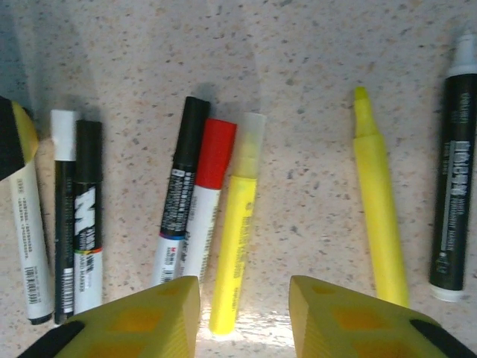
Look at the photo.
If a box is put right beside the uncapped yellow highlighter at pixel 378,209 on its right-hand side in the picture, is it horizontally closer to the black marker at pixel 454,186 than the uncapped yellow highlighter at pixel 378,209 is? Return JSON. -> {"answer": "yes"}
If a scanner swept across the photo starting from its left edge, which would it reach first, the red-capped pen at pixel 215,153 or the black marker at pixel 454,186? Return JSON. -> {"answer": "the red-capped pen"}
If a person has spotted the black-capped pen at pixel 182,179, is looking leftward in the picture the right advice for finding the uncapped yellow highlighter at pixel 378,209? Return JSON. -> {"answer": "no"}
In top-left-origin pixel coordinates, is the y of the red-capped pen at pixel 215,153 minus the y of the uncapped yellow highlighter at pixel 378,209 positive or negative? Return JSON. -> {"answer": "negative"}
